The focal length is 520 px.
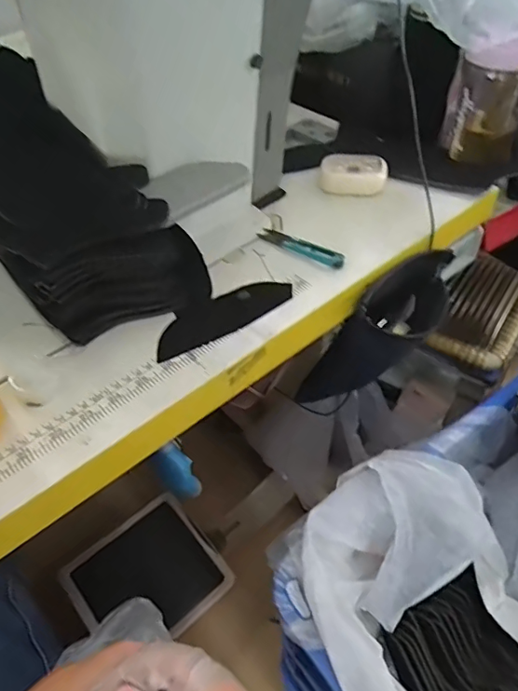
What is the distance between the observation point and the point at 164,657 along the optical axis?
295mm

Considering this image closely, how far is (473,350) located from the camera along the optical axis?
32.09 inches

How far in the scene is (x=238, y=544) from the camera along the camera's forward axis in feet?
3.47

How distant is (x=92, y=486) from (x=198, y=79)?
0.35m

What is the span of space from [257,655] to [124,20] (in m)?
0.99

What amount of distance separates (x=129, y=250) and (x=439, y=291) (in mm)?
331

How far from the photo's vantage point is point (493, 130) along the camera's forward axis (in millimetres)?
637

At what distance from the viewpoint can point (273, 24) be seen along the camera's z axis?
0.44 meters

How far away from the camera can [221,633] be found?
3.129ft

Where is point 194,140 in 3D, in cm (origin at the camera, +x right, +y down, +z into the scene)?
(-6.0, -19.1, 48.4)

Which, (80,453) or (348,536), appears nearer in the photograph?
(80,453)

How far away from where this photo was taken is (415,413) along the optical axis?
1.02 meters

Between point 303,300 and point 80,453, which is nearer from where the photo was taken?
point 80,453

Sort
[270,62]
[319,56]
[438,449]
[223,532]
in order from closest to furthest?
[270,62]
[438,449]
[319,56]
[223,532]

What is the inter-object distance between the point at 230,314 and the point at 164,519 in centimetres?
70.2

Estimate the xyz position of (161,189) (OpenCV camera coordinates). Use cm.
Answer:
(-7.7, -12.3, 41.1)

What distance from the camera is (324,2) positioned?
67.2 centimetres

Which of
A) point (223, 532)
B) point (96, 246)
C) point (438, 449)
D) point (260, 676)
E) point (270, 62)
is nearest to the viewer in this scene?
point (96, 246)

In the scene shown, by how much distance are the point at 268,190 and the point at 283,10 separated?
0.19 m

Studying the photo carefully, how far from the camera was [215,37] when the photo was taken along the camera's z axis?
45.4 cm

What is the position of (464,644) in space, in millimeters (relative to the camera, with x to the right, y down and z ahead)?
(207, 301, 526)

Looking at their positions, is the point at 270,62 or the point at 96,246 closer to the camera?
the point at 96,246

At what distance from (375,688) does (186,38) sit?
21.28 inches
